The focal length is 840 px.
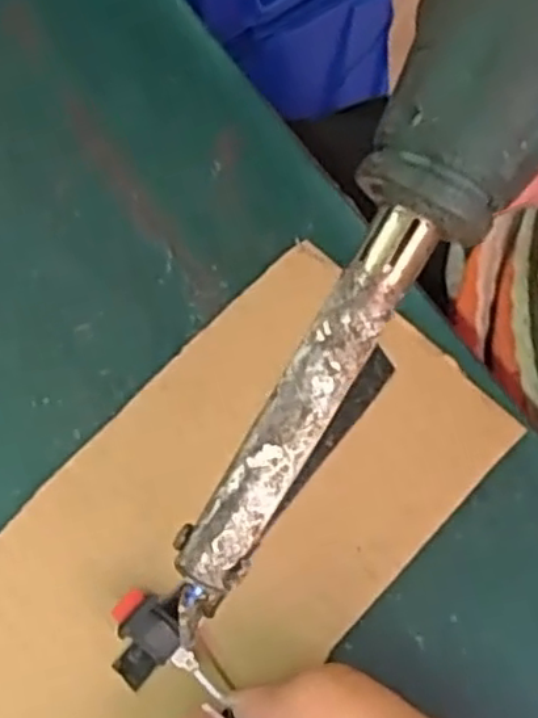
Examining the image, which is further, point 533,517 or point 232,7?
point 232,7

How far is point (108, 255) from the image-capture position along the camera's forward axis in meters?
0.248

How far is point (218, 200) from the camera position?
0.841 feet

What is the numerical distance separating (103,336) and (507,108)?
129 millimetres

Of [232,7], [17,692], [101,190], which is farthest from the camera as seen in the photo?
[232,7]

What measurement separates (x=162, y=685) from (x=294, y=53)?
79.1 centimetres

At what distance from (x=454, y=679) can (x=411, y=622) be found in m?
0.017

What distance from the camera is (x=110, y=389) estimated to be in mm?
234

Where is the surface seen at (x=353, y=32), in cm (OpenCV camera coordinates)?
(8.3, -33.4, 91.2)

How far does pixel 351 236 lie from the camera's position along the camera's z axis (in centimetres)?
25.1

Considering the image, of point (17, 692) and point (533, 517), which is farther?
point (533, 517)

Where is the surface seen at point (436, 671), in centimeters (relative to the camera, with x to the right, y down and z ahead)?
(4.2, 8.0, 21.2)

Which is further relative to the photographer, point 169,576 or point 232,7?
point 232,7

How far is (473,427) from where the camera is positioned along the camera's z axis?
0.764 feet

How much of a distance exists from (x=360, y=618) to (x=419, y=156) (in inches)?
4.69

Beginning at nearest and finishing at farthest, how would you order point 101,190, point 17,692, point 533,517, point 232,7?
1. point 17,692
2. point 533,517
3. point 101,190
4. point 232,7

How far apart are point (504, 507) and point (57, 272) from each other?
0.468 feet

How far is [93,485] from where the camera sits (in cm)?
22.2

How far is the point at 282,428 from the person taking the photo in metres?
0.160

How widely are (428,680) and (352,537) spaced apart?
1.58 inches

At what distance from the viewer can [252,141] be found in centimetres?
26.2

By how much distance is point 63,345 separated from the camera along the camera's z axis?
9.36 inches

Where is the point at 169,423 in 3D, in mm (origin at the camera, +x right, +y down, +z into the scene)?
(-28, 18, 230)
